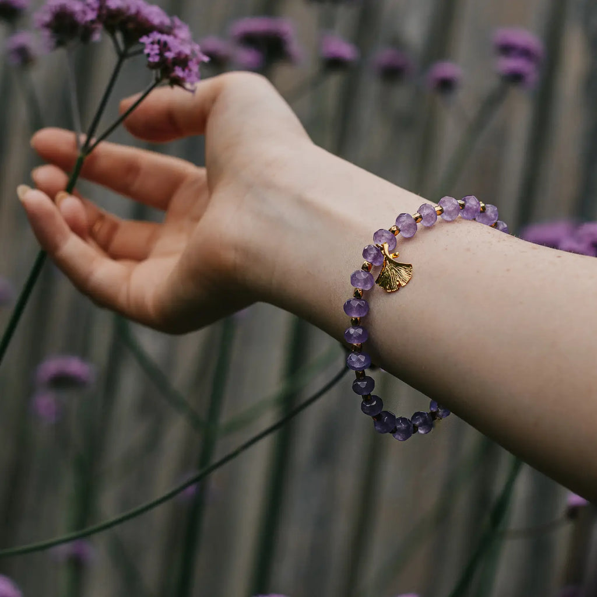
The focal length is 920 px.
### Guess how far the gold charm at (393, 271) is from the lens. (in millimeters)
286 mm

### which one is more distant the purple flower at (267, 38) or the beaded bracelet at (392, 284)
the purple flower

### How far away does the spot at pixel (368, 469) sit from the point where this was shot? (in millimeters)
536 mm

